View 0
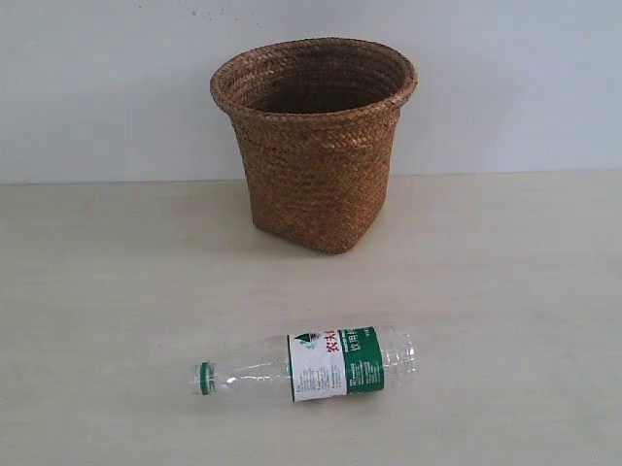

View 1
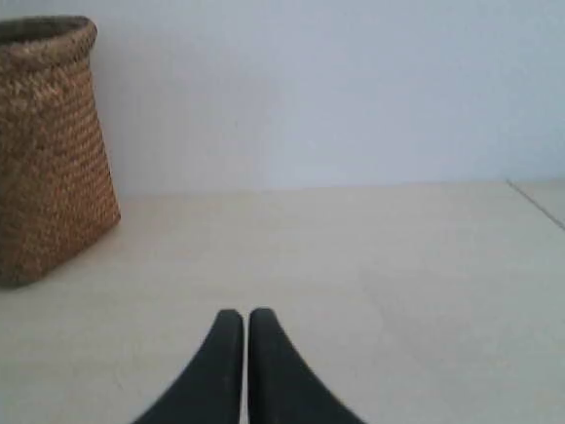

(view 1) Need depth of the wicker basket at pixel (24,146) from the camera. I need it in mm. 440 mm
